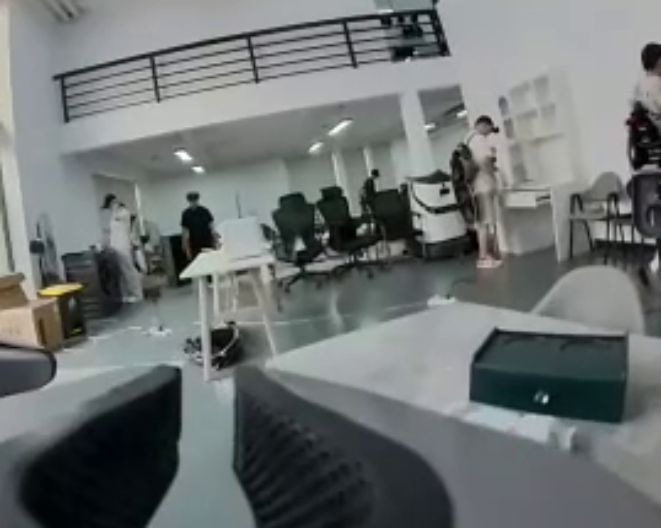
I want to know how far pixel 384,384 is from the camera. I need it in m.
0.796
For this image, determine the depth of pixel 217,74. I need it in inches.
191.9
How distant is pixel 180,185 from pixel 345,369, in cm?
717.9
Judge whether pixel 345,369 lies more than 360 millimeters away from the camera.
yep
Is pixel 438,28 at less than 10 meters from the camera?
yep
